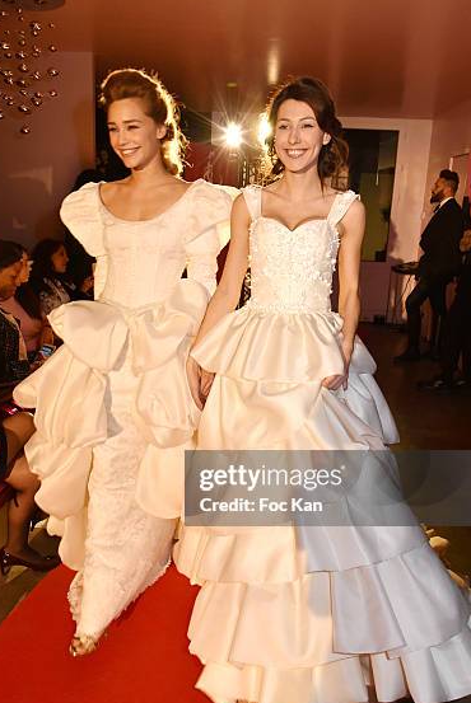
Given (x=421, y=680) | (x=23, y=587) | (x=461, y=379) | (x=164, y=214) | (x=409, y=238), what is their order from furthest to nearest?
(x=409, y=238) > (x=461, y=379) > (x=23, y=587) > (x=164, y=214) > (x=421, y=680)

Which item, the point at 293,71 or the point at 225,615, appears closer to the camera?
the point at 225,615

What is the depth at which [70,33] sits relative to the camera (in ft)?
19.5

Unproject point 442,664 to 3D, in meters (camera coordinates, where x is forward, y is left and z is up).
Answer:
(1.97, -0.66, -1.00)

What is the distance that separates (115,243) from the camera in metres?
2.29

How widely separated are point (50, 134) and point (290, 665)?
6.27 metres

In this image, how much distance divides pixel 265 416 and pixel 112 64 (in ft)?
21.5

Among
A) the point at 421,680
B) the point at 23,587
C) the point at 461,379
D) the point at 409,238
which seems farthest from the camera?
the point at 409,238

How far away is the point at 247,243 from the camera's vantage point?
88.5 inches

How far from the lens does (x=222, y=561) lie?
1.94m

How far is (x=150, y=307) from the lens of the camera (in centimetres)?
228

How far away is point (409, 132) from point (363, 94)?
233cm

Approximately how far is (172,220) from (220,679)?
1563 millimetres

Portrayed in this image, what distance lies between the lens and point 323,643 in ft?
6.18

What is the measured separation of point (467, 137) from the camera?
27.4 ft

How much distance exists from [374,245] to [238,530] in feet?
32.4

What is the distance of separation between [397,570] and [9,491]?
66.6 inches

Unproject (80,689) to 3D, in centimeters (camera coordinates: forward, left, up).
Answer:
(211, 53, -115)

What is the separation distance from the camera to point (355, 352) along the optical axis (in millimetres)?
2214

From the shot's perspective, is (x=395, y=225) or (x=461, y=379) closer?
(x=461, y=379)

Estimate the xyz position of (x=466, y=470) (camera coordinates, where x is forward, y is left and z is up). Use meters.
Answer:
(4.45, -1.66, -0.86)

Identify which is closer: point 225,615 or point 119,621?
point 225,615

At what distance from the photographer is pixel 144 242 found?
7.39 ft
